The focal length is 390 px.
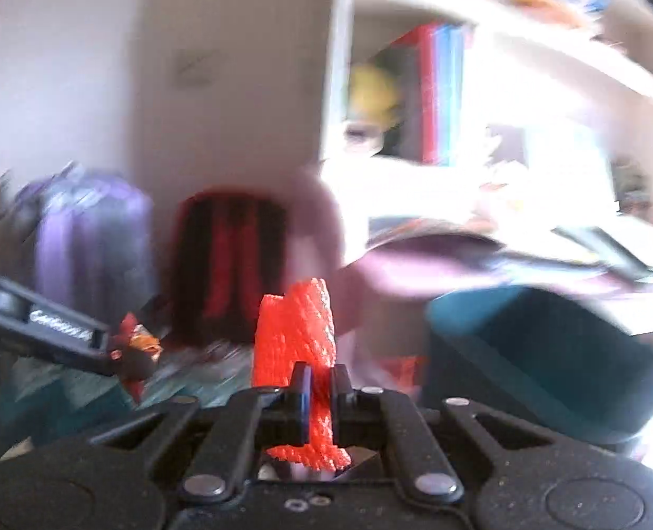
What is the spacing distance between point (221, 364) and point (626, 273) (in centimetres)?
80.0

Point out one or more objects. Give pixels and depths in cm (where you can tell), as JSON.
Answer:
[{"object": "dark teal bin", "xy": [541, 359], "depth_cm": 41.2}, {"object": "white bookshelf", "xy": [488, 81]}, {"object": "cluttered desk", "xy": [593, 249], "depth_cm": 54.9}]

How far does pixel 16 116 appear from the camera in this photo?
0.710m

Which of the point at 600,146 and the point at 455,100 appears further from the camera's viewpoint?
the point at 600,146

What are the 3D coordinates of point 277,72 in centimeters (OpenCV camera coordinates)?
(-10.9, -43.8, 81.1)

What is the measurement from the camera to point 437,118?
2.239 ft

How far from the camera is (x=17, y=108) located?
70.4cm

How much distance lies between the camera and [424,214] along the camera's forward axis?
0.543 metres

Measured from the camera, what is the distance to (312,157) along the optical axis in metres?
0.826

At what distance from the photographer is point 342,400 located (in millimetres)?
99

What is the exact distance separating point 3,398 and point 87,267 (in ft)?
1.152

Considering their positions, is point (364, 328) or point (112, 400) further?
point (112, 400)

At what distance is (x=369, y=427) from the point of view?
0.091 m

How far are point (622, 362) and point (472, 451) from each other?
0.392 metres

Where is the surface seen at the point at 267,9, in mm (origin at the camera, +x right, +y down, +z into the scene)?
(-133, -589, 758)

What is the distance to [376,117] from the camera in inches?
28.54

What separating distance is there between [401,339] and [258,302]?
497mm
